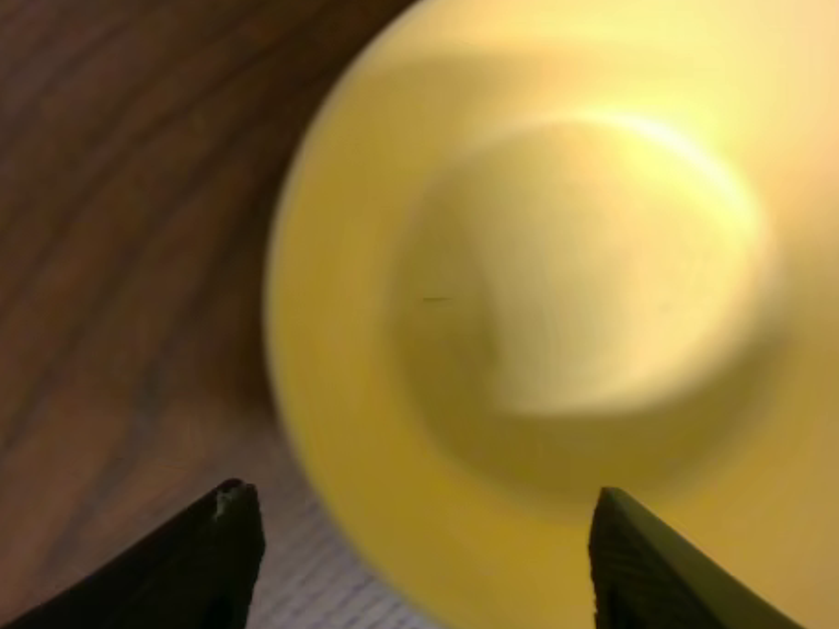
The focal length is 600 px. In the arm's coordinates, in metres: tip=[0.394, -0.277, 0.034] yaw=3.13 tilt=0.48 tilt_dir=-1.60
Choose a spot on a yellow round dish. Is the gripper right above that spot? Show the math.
Yellow round dish: pixel (641, 269)
Spot straight below the gripper: (416, 488)
Gap right in the image: about 0.051 m
Gap up in the image: about 0.049 m
Image right, in the arm's axes = (cos(yaw), sin(yaw)) = (cos(3.13), sin(3.13)) = (-1.000, 0.012)
Image up, in the arm's axes = (-sin(yaw), cos(yaw)) = (-0.012, -1.000)
Move = gap right * image right + gap up * image up = 0.051 * (-1.000, 0.012) + 0.049 * (-0.012, -1.000) = (-0.052, -0.048) m
Goal = tip + move = (0.394, -0.277) + (-0.052, -0.048) = (0.342, -0.325) m
Length of the move = sqrt((-0.052)^2 + (-0.048)^2) = 0.071 m
Lined up (within 0.02 m)? 0.071 >= 0.02, so no
